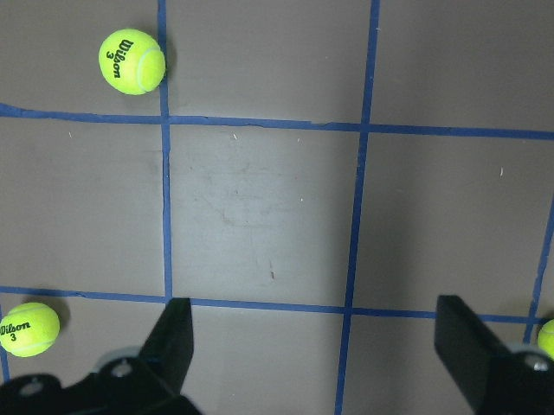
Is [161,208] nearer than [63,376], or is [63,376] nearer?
[161,208]

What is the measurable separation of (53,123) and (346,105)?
358mm

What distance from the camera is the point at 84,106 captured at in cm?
49.0

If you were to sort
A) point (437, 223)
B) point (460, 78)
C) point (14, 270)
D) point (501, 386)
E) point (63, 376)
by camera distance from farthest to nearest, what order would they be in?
point (63, 376) > point (14, 270) > point (437, 223) > point (460, 78) > point (501, 386)

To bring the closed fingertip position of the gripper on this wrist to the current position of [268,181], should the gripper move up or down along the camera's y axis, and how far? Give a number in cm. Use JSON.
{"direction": "up", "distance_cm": 6.9}

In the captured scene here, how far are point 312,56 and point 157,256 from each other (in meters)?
0.32

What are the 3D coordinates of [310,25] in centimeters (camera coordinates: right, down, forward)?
(3.0, -20.4, 45.8)

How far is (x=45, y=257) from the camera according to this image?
1.775 feet

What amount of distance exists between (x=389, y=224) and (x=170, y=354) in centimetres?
42.9

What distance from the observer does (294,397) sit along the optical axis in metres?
0.58

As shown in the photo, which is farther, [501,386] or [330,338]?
[330,338]

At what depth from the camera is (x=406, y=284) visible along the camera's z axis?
20.90 inches

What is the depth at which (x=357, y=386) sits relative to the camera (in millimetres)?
571

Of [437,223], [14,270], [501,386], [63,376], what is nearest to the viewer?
[501,386]

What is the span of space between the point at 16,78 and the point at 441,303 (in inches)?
21.41

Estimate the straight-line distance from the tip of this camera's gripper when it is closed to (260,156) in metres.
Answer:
0.35

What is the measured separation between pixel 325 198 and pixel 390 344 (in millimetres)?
225

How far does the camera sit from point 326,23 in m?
0.46

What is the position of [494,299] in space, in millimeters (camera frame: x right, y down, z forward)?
(277, 123, 531)

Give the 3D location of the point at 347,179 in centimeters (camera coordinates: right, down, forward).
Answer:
(7.8, -3.3, 49.9)

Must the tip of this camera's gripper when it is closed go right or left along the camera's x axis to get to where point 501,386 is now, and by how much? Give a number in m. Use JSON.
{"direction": "right", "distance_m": 0.037}

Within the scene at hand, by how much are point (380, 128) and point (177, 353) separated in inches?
16.20

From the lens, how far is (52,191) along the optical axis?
0.52 meters

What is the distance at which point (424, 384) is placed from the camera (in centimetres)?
56.6

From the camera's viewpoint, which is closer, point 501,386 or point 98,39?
point 501,386

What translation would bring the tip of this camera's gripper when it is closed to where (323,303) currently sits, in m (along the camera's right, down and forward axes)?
(0.041, 0.091, 0.383)

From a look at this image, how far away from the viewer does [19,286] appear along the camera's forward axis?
21.78 inches
